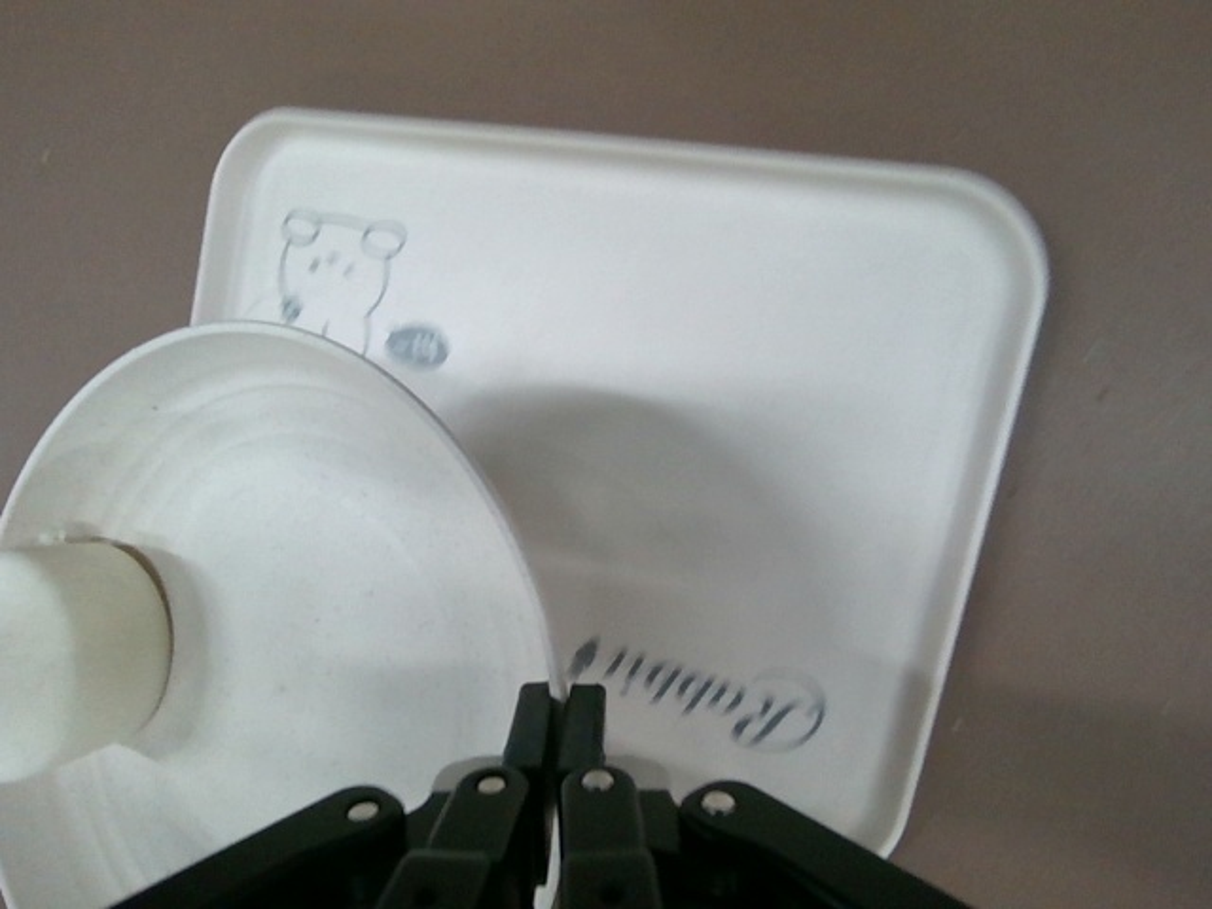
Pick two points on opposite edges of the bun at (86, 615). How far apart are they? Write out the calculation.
Actual size ≈ 5.5 cm
Opposite edges: (86, 540), (86, 754)
Size in pixels = 754 - 540 = 214 px
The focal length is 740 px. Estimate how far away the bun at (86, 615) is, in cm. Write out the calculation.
Distance = focal length × actual size / size in pixels = 740 × 5.5 / 214 = 19.0 cm
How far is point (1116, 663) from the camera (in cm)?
20.7
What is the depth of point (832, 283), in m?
0.227
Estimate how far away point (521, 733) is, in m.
0.136
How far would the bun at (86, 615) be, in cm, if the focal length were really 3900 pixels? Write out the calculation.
Distance = focal length × actual size / size in pixels = 3900 × 5.5 / 214 = 100.2 cm
